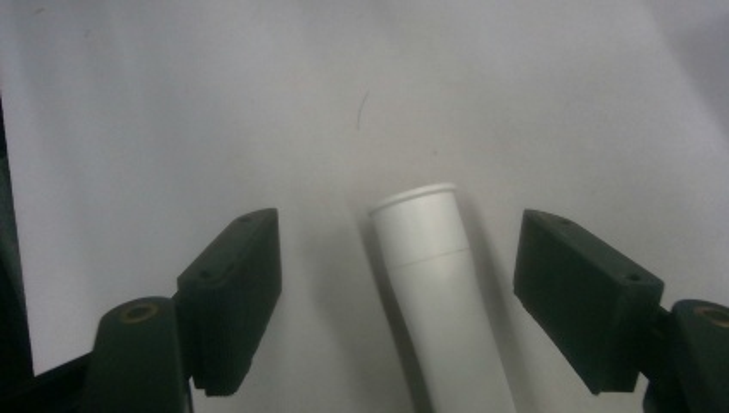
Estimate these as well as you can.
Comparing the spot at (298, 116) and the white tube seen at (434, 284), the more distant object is the spot at (298, 116).
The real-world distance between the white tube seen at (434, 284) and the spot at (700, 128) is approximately 11.0 cm.
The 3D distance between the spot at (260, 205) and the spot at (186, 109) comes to 4.6 cm.
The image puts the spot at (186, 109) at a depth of 13.4 cm.
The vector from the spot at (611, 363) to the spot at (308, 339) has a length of 8.1 cm.
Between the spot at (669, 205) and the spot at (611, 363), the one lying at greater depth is the spot at (669, 205).
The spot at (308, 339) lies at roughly 11.7 cm from the camera.
